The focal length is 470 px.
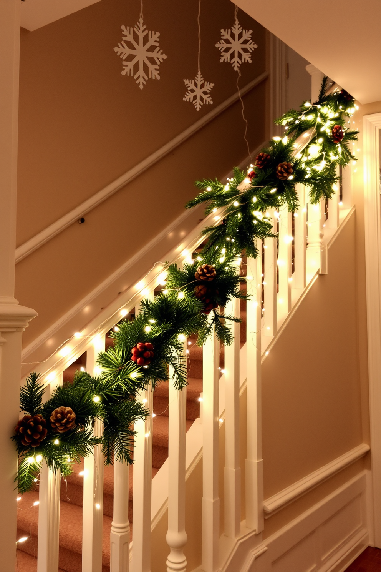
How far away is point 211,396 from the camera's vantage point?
1749 mm

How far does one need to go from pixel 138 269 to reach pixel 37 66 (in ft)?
4.62

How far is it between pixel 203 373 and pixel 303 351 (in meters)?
0.79

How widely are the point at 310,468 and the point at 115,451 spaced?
4.55 ft

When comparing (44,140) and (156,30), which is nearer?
(44,140)

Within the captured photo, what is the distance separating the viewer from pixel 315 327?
2482 millimetres

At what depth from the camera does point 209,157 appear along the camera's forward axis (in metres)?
4.02

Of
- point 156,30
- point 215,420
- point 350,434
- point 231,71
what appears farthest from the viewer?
point 231,71

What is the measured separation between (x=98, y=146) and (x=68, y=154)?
0.82ft

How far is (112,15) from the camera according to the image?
322cm

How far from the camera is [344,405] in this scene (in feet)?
8.93

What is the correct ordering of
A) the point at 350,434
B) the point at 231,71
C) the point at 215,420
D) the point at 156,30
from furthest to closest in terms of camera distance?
the point at 231,71 → the point at 156,30 → the point at 350,434 → the point at 215,420

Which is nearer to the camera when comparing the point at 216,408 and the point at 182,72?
the point at 216,408

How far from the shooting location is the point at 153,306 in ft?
4.93

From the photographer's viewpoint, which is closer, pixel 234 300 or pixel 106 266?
pixel 234 300

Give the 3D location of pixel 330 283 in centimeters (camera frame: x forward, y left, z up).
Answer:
(263, -78, 1)

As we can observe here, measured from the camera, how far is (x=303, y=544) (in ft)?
7.54

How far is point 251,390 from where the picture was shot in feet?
6.49

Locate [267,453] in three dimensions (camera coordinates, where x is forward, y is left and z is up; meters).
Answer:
(2.09, -0.34, -0.73)

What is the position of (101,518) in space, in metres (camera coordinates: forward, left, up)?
(1.40, 0.26, -0.68)

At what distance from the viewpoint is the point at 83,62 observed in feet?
10.0

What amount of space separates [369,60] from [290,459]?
6.14 ft

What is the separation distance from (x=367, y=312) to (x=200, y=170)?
5.99 feet
